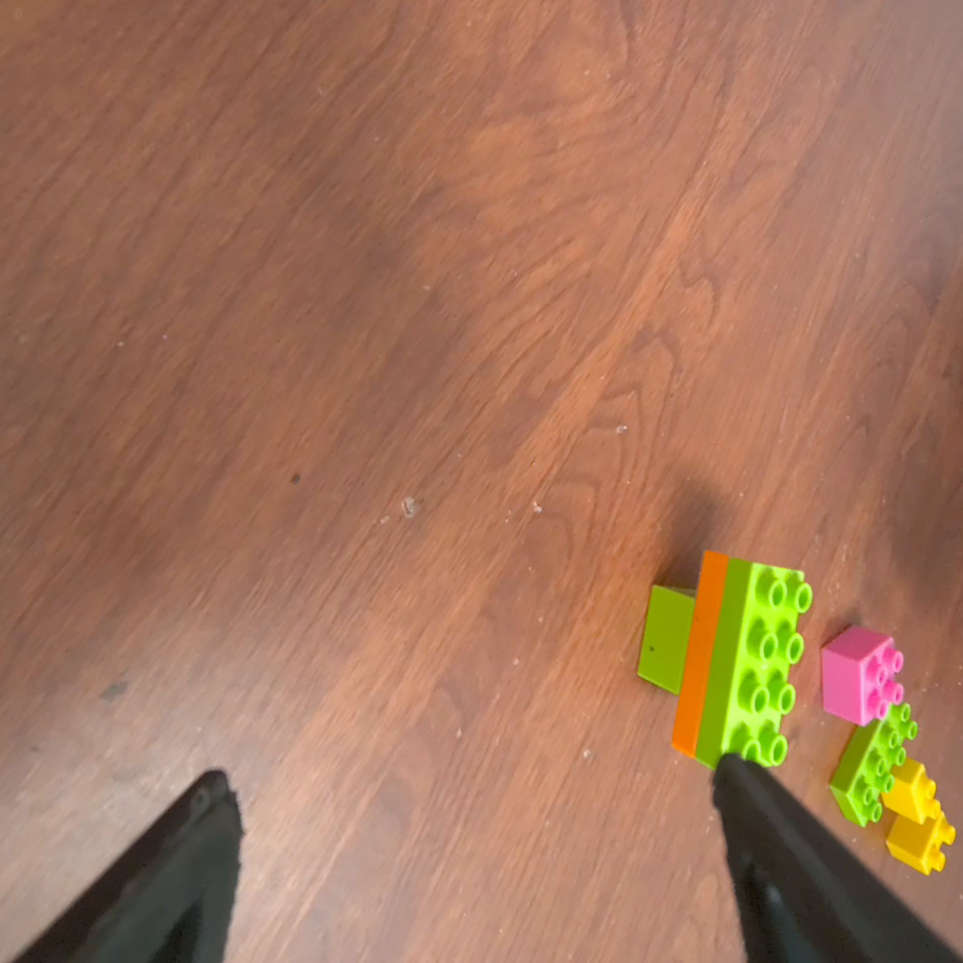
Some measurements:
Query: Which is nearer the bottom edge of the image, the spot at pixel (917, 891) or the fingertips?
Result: the spot at pixel (917, 891)
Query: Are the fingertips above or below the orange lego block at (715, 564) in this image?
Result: below
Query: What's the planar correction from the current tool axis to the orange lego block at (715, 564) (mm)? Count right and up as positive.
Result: (+79, -39)
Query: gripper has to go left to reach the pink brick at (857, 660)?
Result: nope
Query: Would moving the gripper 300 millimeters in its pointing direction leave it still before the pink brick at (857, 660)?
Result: nope
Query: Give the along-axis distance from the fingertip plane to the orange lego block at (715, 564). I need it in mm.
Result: 104
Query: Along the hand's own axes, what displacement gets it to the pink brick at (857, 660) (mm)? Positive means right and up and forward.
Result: (+175, -123, +146)
